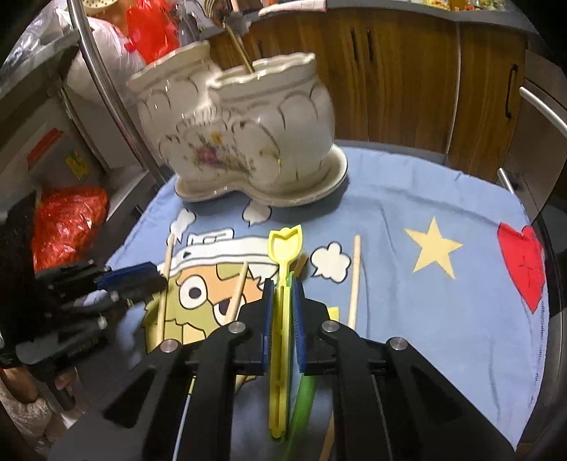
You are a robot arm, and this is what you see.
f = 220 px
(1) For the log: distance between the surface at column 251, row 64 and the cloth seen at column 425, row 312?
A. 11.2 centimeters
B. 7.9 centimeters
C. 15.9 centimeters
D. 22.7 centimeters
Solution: D. 22.7 centimeters
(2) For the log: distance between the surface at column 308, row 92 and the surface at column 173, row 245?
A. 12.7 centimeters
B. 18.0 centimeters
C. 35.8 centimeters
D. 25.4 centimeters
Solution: B. 18.0 centimeters
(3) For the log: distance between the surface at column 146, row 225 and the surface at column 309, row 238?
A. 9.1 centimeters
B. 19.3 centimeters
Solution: B. 19.3 centimeters
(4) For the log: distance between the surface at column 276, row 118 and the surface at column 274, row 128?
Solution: 0.6 centimeters
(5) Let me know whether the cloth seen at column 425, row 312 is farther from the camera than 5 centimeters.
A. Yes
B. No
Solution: A. Yes
